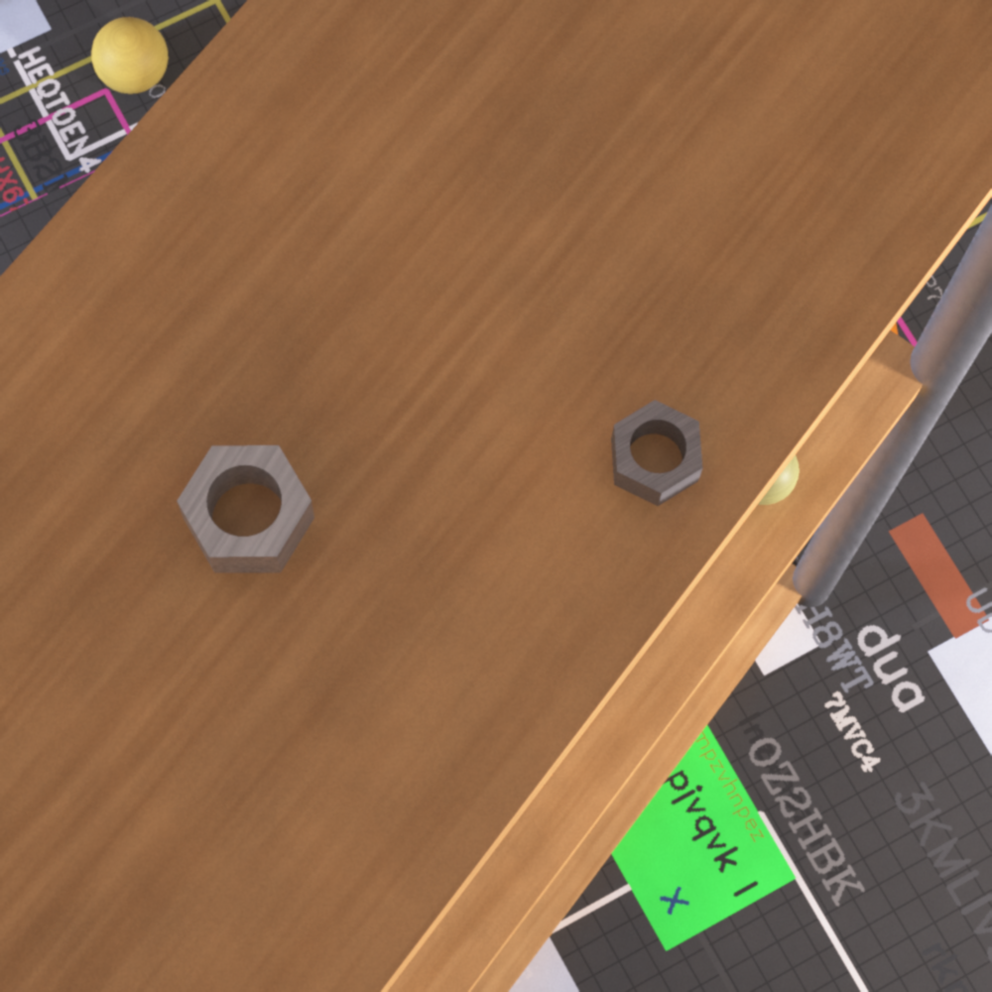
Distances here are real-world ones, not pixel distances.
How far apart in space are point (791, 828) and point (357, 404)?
25.76 inches

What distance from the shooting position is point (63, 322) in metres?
0.54

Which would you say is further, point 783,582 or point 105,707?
point 783,582

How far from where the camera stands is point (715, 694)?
1145mm

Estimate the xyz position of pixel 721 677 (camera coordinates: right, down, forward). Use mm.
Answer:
(111, 89, 1147)

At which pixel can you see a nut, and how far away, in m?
(230, 474), 0.522 m

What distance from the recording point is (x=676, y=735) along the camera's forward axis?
1138 mm

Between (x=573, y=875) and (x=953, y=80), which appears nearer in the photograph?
(x=953, y=80)

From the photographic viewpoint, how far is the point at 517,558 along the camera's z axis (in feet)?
1.73

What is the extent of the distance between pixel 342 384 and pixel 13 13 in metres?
0.79

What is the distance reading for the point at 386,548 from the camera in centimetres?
52.7

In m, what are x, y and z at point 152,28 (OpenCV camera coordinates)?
(-0.180, -0.245, 1.227)

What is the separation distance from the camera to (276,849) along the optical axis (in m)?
0.51

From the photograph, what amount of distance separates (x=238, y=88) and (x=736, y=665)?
64.2 cm

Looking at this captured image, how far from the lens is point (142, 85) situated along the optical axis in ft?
4.03

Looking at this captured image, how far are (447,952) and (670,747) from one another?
0.35 meters

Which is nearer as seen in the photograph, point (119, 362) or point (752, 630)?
point (119, 362)

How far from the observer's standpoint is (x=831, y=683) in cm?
116.2
